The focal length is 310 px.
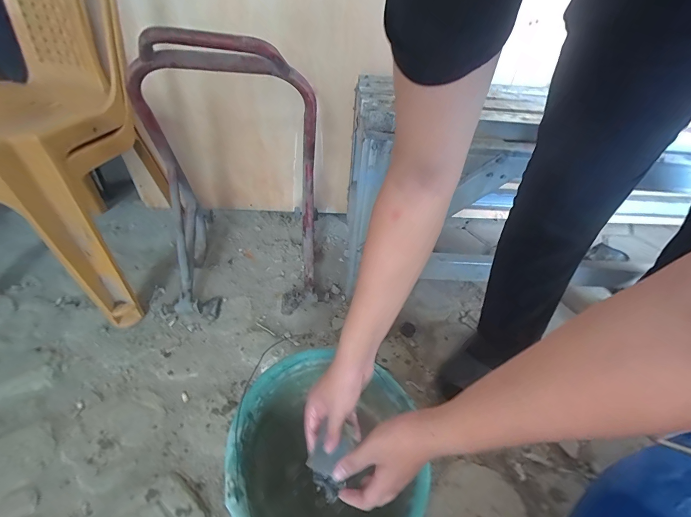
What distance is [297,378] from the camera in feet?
1.888

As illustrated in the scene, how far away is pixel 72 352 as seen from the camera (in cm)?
72.6

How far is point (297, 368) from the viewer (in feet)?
1.818

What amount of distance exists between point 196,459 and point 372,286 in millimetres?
519

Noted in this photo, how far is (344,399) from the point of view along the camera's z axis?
16.16 inches

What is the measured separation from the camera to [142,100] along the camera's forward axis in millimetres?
584

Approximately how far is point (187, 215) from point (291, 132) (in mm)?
441

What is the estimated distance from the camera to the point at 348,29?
0.812m

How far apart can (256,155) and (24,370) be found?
791 mm

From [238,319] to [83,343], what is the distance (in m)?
0.353

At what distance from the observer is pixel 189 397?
27.01 inches

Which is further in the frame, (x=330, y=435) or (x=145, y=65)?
(x=145, y=65)

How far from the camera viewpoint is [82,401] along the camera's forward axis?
25.78 inches

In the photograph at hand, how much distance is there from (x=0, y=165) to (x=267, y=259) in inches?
24.31

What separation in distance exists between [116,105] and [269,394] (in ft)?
2.163

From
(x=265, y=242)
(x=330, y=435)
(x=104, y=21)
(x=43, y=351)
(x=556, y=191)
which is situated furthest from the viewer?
(x=265, y=242)

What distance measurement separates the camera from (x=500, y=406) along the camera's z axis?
0.270 meters

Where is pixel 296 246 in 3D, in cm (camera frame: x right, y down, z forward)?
(-17.2, -4.3, 109.6)

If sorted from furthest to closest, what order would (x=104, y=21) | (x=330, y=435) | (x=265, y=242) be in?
(x=265, y=242)
(x=104, y=21)
(x=330, y=435)

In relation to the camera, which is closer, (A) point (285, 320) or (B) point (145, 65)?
(B) point (145, 65)

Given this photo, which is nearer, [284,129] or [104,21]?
[104,21]

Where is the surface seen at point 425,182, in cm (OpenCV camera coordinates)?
(9.3, -8.8, 36.5)

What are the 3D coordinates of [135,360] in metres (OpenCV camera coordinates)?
(-0.493, 0.240, 0.736)
